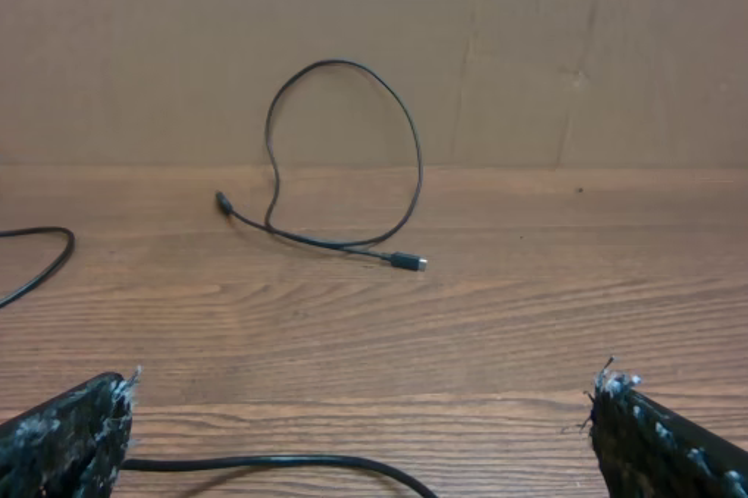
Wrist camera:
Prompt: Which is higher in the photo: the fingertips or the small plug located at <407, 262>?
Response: The small plug located at <407, 262> is higher in the photo.

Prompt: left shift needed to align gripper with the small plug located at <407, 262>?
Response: Nope

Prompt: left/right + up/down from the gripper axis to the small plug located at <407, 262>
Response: In the end effector's frame, pointing the fingers straight at the small plug located at <407, 262> calls for a shift of 0.034 m to the right and 0.137 m down.

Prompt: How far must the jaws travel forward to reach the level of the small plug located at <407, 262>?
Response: Projected onto the approach axis, the distance from the fingertips to the small plug located at <407, 262> comes to 0.300 m.

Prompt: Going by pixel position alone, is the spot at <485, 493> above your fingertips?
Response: Nope.

